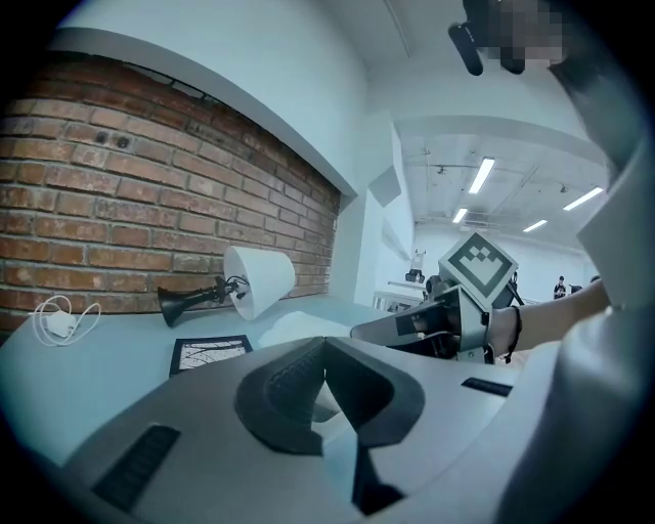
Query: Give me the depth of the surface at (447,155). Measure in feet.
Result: 6.4 feet
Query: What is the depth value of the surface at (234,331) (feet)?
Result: 1.1 feet
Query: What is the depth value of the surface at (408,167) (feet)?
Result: 8.4 feet
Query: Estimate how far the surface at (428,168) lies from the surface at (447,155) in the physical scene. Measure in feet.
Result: 1.7 feet
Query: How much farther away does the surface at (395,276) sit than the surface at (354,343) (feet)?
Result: 10.8 feet
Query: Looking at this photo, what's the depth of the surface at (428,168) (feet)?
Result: 8.0 feet
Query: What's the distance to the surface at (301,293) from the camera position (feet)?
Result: 2.6 feet
